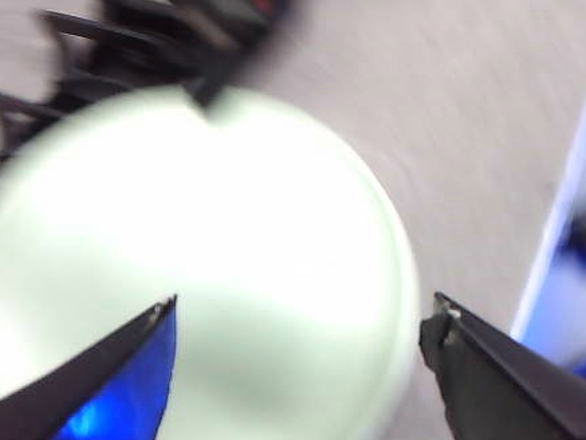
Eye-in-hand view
left/right shift for the rack at x=94, y=46 - left 15.9 cm
left/right shift for the held plate at x=254, y=259 - left 2.4 cm
wrist-cam vertical offset from the gripper's centerline to the rack at x=94, y=46 - up 1.3 cm
the held plate at x=254, y=259 forward separation from the gripper tips along the gripper's pointing direction - 14.6 cm
